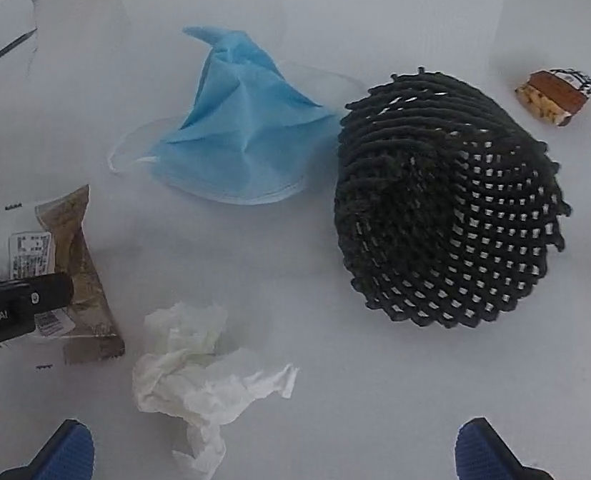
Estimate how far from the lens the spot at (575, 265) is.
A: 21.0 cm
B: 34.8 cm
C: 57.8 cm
A

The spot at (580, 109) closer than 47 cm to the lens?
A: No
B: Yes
B

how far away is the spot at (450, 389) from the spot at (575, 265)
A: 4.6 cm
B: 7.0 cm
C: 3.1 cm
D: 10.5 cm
D

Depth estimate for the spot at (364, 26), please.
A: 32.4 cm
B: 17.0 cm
A

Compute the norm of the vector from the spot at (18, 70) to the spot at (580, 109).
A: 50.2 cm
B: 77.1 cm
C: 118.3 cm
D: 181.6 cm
A

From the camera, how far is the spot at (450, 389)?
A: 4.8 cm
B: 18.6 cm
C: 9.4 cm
B

